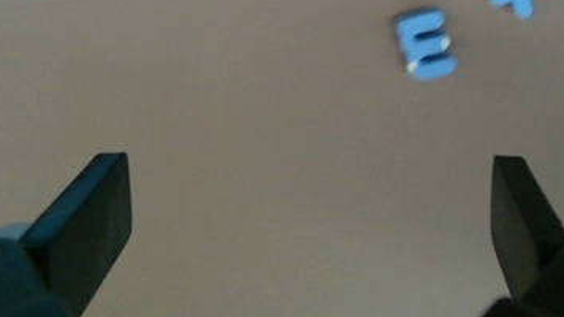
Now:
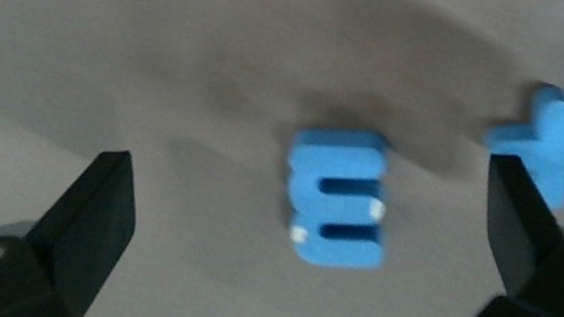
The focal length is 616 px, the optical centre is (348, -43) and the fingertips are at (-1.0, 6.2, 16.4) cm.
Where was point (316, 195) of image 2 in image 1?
[413, 45]
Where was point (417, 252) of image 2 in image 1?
[472, 59]
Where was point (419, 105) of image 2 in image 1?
out of view
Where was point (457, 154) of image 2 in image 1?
[475, 5]
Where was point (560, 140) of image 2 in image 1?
out of view
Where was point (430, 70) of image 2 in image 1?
out of view
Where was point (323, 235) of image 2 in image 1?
[423, 63]
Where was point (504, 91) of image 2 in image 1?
out of view
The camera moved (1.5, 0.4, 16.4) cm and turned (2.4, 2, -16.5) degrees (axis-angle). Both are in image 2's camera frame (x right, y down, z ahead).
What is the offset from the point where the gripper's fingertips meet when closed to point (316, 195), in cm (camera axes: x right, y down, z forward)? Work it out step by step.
Match in image 1: (413, 45)
Lens distortion: small
Corrected for the turn = (413, 45) rotated by (-2.4, -2, 16.5) degrees = (361, 83)
Shift in y = 83 − 195 = -112 px
Pixels from centre = 83 − (-43) = 126 px
Depth = (focal length × move down − pixels from centre × move ahead) / shift = (616 × 0.4 − 126 × 16.4) / (-112) = (246.4 − 2066.4) / (-112) = -1820 / (-112) = 16.2 cm
Right of the camera = (x − centre x) × depth / focal length = (316 − 348) × 16.2 / 616 = -0.8 cm
Down from the camera = (y − centre y) × depth / focal length = (195 − (-43)) × 16.2 / 616 = 6.3 cm
Offset = (right, down, depth) − fingertips = (-0.8, 6.3, 16.2) − (-1.0, 6.2, 16.4) = (0.2, 0.1, -0.2) cm
Between the fingers? yes
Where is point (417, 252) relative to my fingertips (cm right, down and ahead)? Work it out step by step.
Match in image 1: (472, 59)
Lens distortion: small
Corrected for the turn = (472, 59) rotated by (-2.4, -2, 16.5) degrees = (413, 113)
Shift in y = 113 − 252 = -139 px
Pixels from centre = 113 − (-43) = 156 px
Depth = (focal length × move down − pixels from centre × move ahead) / shift = (616 × 0.4 − 156 × 16.4) / (-139) = (246.4 − 2558.4) / (-139) = -2312 / (-139) = 16.6 cm
Right of the camera = (x − centre x) × depth / focal length = (417 − 348) × 16.6 / 616 = 1.9 cm
Down from the camera = (y − centre y) × depth / focal length = (252 − (-43)) × 16.6 / 616 = 7.9 cm
Offset = (right, down, depth) − fingertips = (1.9, 7.9, 16.6) − (-1.0, 6.2, 16.4) = (2.9, 1.7, 0.2) cm
Between the fingers? no
